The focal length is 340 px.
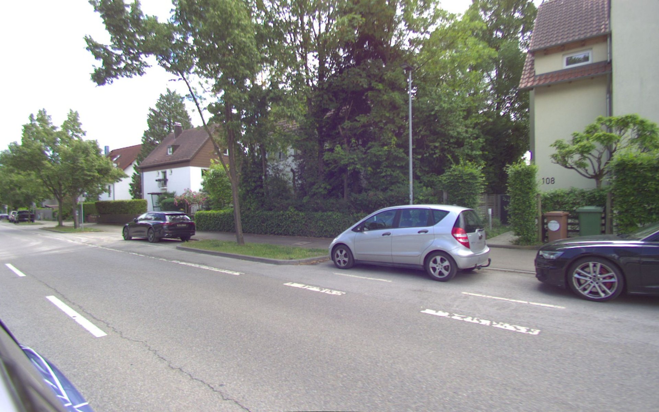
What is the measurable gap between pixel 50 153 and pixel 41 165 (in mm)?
1223

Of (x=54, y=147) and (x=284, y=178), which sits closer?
(x=284, y=178)

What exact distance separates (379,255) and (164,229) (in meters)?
11.6

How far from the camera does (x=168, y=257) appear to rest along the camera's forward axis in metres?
10.9

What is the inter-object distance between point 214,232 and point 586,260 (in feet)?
60.2

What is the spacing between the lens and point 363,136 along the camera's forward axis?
1502cm

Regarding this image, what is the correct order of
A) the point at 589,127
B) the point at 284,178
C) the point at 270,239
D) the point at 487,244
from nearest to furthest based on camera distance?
the point at 487,244, the point at 589,127, the point at 270,239, the point at 284,178

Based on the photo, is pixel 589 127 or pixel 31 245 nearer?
pixel 589 127

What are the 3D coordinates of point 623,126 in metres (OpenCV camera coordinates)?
(8.39, -2.15, 9.61)

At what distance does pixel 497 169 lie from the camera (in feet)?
54.6

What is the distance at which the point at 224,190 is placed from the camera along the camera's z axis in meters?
25.7

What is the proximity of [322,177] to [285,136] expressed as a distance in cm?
307

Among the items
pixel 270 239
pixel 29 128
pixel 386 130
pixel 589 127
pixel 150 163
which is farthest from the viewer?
pixel 150 163

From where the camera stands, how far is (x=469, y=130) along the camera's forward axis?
566 inches

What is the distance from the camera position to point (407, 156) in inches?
511

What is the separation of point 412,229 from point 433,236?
0.49m

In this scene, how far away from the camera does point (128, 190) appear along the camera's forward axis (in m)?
46.1

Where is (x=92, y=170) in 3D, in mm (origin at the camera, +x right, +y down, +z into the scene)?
(-18041, -2613, 26593)

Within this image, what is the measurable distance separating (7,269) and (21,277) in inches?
75.8

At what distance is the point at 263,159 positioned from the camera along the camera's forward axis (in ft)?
59.4

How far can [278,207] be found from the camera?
56.1 feet

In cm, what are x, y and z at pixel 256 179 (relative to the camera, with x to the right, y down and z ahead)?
(-370, -136, 1857)

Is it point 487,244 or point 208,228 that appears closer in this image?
point 487,244
